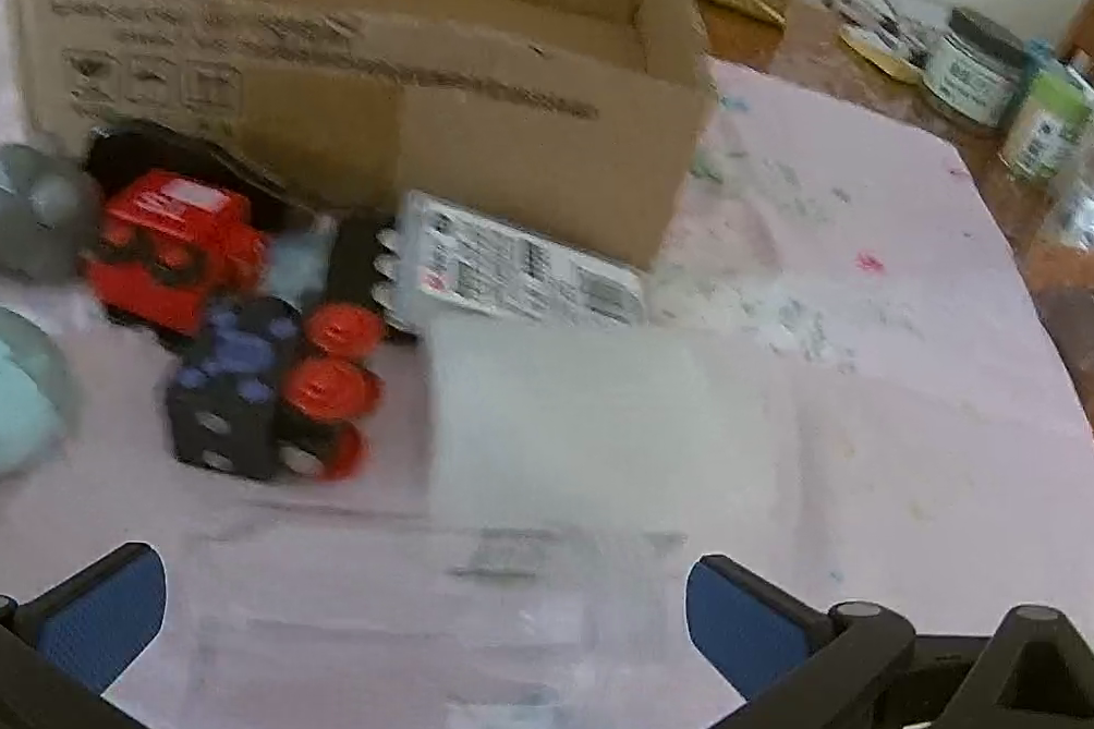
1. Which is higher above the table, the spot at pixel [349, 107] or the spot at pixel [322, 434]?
spot at pixel [349, 107]
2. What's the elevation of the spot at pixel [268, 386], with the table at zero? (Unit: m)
0.026
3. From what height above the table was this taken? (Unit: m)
0.175
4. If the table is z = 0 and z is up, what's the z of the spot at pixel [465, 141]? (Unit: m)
0.040
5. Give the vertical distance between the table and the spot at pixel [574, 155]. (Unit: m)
0.045
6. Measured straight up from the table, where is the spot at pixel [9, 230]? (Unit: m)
0.023
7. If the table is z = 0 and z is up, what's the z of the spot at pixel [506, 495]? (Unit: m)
0.033
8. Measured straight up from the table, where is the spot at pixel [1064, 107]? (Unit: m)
0.063
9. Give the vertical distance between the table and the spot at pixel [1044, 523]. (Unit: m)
0.000
